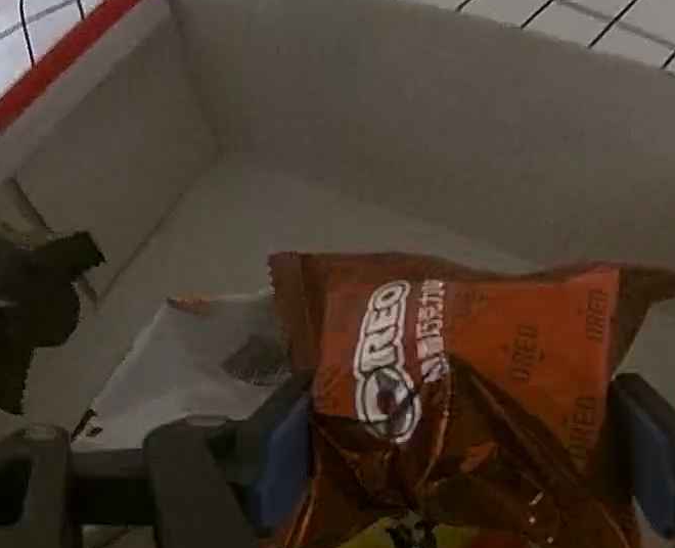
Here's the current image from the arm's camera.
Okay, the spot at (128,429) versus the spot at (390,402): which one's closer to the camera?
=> the spot at (390,402)
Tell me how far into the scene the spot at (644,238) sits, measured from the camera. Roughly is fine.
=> about 9 inches
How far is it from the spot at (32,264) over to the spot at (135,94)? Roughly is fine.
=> about 5 inches
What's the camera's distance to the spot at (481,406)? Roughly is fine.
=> about 5 inches
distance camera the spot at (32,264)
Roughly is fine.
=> about 8 inches
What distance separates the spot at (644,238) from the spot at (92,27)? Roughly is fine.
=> about 8 inches
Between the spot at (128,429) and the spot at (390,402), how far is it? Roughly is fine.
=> about 5 inches
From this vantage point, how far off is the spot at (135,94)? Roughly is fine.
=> about 12 inches
